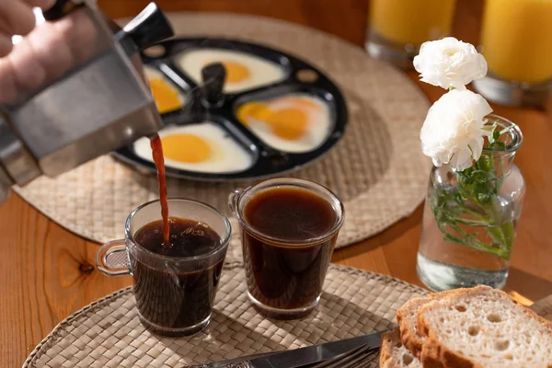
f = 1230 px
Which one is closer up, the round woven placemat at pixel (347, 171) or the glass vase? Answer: glass vase
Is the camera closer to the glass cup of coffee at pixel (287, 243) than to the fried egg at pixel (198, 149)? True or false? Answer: true
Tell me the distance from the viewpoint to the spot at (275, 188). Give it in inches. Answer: 31.4
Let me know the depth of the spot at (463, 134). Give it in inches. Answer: 28.4
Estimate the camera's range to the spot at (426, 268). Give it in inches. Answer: 32.3
